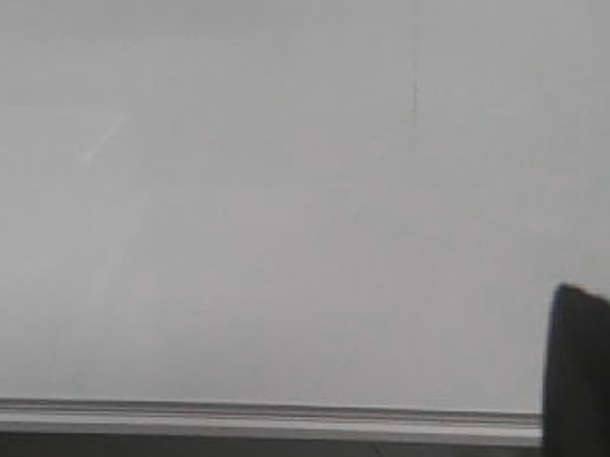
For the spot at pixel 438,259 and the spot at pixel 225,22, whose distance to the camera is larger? The spot at pixel 438,259
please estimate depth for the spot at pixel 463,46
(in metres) Approximately 0.330 metres
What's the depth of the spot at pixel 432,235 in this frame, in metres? Approximately 0.373 metres
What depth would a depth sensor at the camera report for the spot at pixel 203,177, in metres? Approximately 0.353 metres
